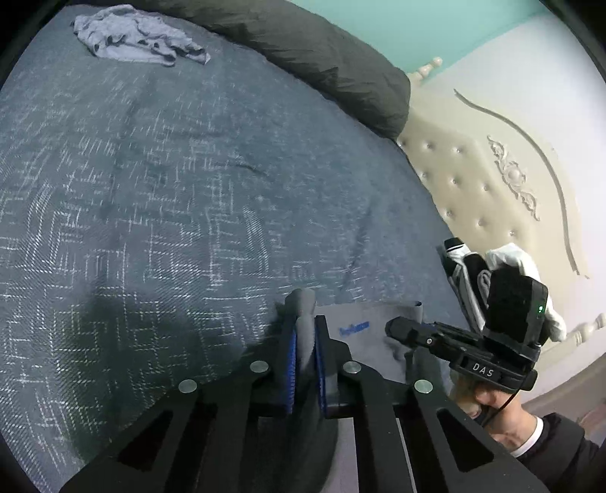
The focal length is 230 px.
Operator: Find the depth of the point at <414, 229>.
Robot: About 44.8 centimetres.
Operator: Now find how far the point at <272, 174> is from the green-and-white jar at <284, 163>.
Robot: Not in the image.
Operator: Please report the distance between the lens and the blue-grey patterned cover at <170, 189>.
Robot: About 11.6 centimetres.
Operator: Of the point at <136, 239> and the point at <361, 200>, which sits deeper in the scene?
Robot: The point at <361, 200>.
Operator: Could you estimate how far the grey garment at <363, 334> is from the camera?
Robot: About 15.9 centimetres.
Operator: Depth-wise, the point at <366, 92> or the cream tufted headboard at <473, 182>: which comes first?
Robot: The point at <366, 92>.
